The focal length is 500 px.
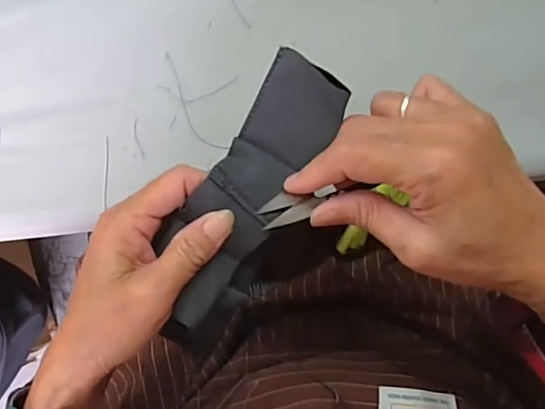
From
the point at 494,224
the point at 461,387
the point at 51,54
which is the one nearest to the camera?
the point at 494,224

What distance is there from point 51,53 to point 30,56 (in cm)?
1.5

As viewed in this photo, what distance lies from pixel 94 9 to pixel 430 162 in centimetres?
26.0

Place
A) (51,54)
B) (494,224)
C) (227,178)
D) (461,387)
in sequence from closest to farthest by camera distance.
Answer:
(494,224) < (227,178) < (51,54) < (461,387)

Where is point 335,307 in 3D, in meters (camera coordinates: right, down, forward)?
(0.050, 0.083, 0.408)

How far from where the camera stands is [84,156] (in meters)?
0.346

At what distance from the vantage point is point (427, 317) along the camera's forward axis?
0.395m

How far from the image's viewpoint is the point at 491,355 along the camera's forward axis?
0.390 metres

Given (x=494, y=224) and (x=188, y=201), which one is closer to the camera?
(x=494, y=224)

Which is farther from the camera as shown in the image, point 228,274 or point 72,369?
point 228,274

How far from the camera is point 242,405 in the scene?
340mm

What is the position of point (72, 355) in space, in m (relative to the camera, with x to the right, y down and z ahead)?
(-0.098, 0.074, 0.237)

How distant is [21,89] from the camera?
1.126 feet

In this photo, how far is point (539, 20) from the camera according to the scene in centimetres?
35.7

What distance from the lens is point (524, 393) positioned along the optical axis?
375 millimetres

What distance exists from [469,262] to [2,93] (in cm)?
32.0

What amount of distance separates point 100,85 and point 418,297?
28.6cm

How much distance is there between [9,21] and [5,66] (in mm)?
32

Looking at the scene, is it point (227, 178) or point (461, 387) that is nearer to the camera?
point (227, 178)

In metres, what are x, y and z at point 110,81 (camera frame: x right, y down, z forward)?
(-0.114, -0.087, 0.344)

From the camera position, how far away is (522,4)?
356mm

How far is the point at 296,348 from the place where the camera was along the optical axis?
1.329ft

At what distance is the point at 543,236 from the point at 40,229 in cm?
30.9
